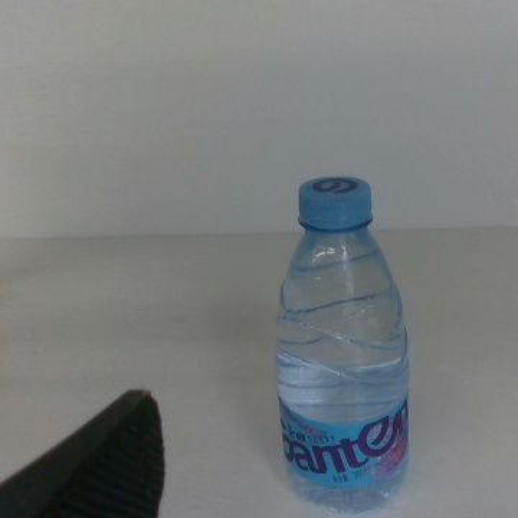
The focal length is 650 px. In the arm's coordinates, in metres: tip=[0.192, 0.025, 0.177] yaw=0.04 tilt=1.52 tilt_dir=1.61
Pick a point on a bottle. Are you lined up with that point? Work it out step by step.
Bottle: pixel (343, 344)
Where the gripper would land, going straight down: below the picture
Error right in the picture ≈ -0.001 m
Error up in the picture ≈ 0.141 m
Picture right, in the arm's axes = (cos(yaw), sin(yaw)) = (cos(0.04), sin(0.04)) = (0.999, 0.040)
Picture up, in the arm's axes = (-sin(yaw), cos(yaw)) = (-0.040, 0.999)
Move = error right * picture right + error up * picture up = -0.001 * (0.999, 0.040) + 0.141 * (-0.040, 0.999) = (-0.007, 0.141) m
Target = tip + move = (0.192, 0.025) + (-0.007, 0.141) = (0.185, 0.166) m
Distance to move = sqrt((-0.007)^2 + 0.141^2) = 0.141 m
Lined up (within 0.02 m)? 0.141 >= 0.02, so no
